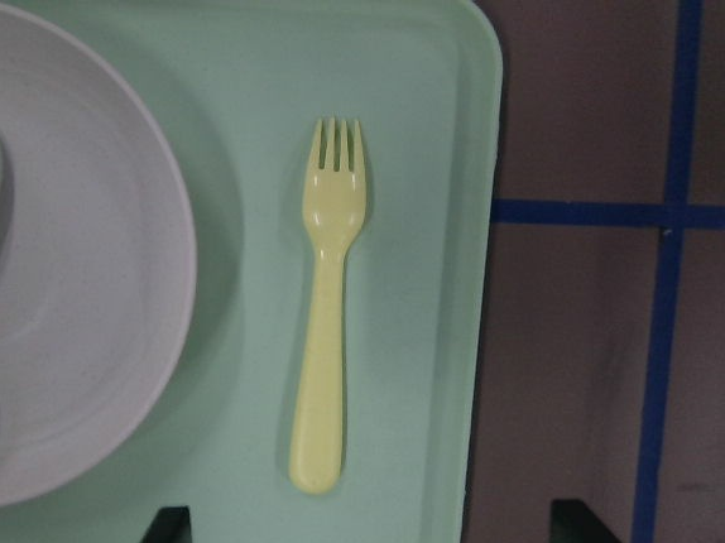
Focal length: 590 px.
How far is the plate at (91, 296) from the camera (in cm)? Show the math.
Physical span ~ 18.1 cm
Opposite edges: (56, 27), (56, 486)
Span in pixels = 486 - 27 = 459 px
Depth = focal length * physical span / span in pixels = 590 * 18.1 / 459 = 23.3 cm
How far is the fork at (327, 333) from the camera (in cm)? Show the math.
Physical span ~ 15.4 cm
Opposite edges: (319, 493), (338, 129)
Span in pixels = sqrt((338 - 319)**2 + (493 - 129)**2) = 364 px
Depth = focal length * physical span / span in pixels = 590 * 15.4 / 364 = 25.0 cm
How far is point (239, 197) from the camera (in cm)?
24.6
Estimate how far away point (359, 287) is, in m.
0.248
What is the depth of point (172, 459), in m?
0.254
